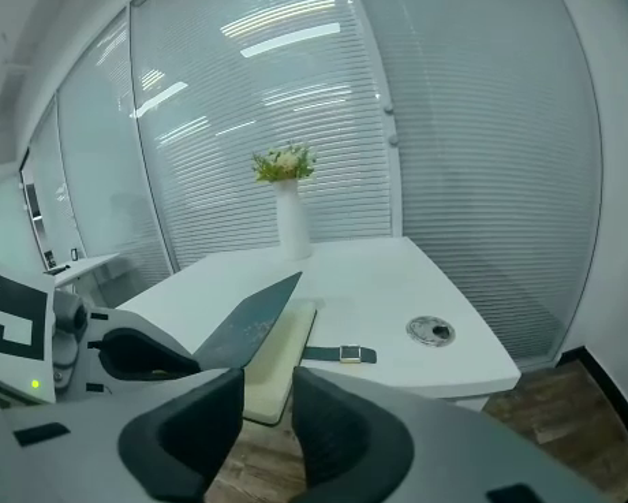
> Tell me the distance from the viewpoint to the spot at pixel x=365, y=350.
I'd estimate 23.7 cm.
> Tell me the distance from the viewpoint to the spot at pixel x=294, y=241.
I'd estimate 59.4 cm.
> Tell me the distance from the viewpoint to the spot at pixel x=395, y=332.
I'd estimate 26.5 cm.
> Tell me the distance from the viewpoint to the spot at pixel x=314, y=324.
I'd estimate 29.9 cm.
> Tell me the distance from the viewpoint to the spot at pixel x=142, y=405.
I'd estimate 4.4 cm.
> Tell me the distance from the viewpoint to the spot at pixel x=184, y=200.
I'd estimate 80.2 cm.
